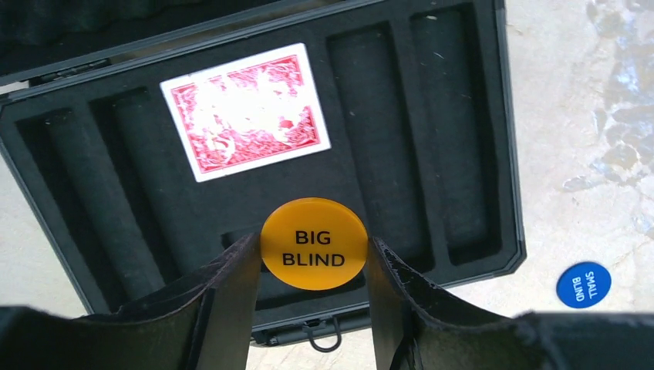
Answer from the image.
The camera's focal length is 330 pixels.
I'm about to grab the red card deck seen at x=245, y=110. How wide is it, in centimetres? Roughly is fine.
9 cm, roughly.

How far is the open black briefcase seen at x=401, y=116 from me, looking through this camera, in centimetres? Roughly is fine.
23 cm.

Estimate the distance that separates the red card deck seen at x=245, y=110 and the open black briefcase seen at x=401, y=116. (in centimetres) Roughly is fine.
~11 cm

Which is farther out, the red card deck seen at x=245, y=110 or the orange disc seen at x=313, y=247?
The red card deck sits farther back.

